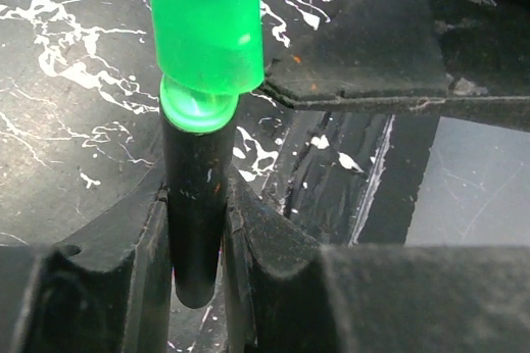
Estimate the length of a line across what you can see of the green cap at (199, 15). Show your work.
Real span: about 1.9 cm
Edges: (153, 17), (260, 13)
Apparent span = sqrt((260 - 153)^2 + (17 - 13)^2) = 107 px
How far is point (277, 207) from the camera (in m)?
0.39
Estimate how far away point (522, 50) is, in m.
0.11
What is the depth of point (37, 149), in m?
0.33
